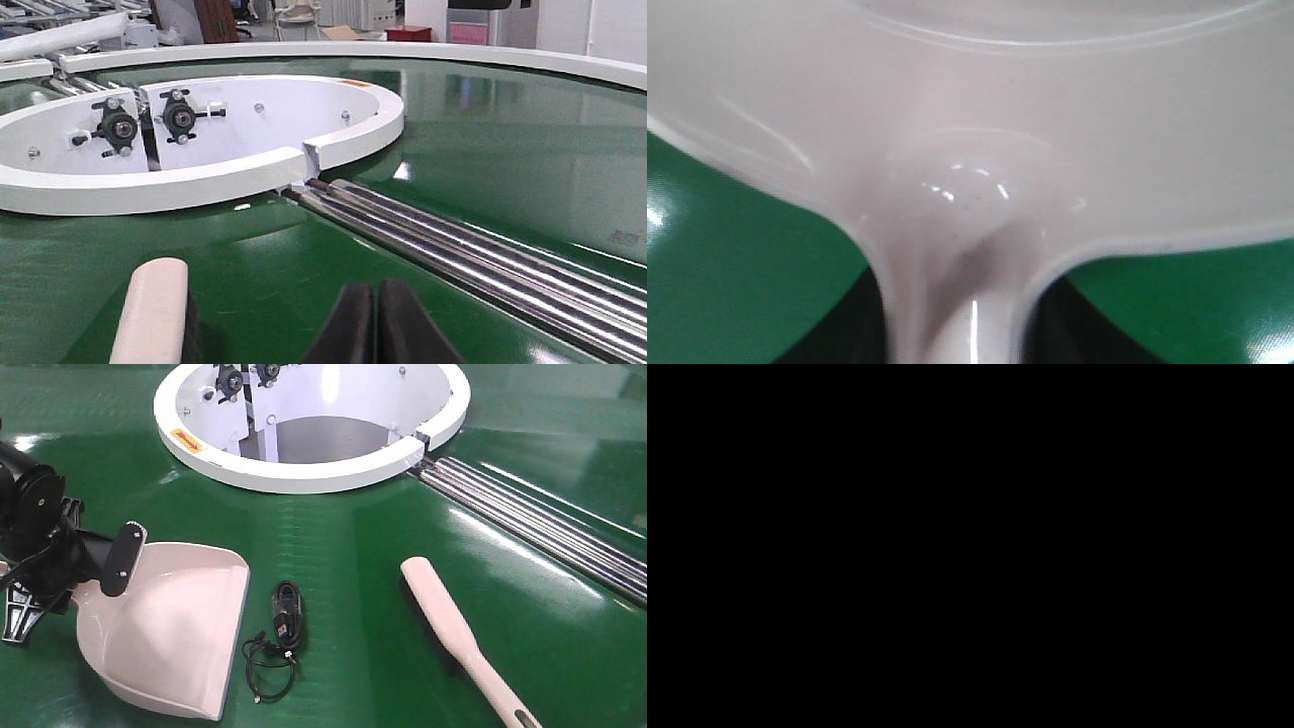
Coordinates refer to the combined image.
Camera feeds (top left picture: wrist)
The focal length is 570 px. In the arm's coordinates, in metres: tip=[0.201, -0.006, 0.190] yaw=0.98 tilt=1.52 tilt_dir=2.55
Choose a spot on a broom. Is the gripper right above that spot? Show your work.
Broom: pixel (145, 351)
Where the gripper would land: (371, 323)
Gap right in the picture ≈ -0.120 m
Gap up in the picture ≈ 0.150 m (measured parallel to the ground, though from here the point appears below the landing spot)
Picture right, in the arm's axes = (cos(yaw), sin(yaw)) = (cos(0.98), sin(0.98)) = (0.557, 0.830)
Picture up, in the arm's axes = (-sin(yaw), cos(yaw)) = (-0.830, 0.557)
Move = gap right × picture right + gap up × picture up = -0.120 × (0.557, 0.830) + 0.150 × (-0.830, 0.557) = (-0.191, -0.016) m
Goal = tip + move = (0.201, -0.006) + (-0.191, -0.016) = (0.010, -0.022) m
Length of the move = √((-0.191)² + (-0.016)²) = 0.192 m
Lined up (within 0.02 m)? 0.192 ≥ 0.02, so no
